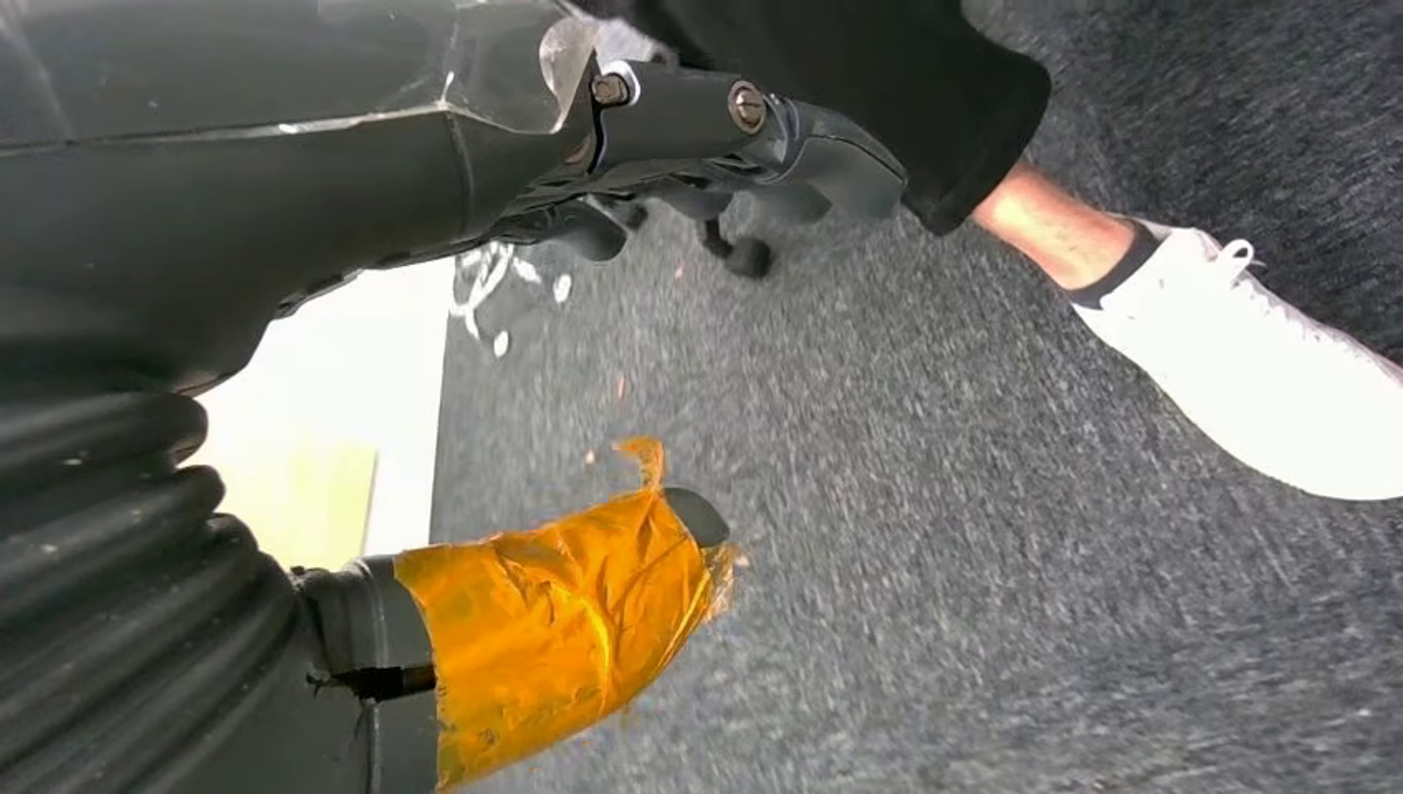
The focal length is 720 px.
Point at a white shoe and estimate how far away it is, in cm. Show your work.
Location: (1288, 392)
Opposite edges: (1208, 436), (1306, 317)
Span in pixels = √((1306 − 1208)² + (436 − 317)²) = 154 px
Actual span ≈ 8.6 cm
Distance from the camera = focal length × actual span ÷ span in pixels = 720 × 8.6 ÷ 154 = 40.2 cm
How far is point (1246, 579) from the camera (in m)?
0.43
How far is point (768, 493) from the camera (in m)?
0.72
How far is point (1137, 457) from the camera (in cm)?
49.5
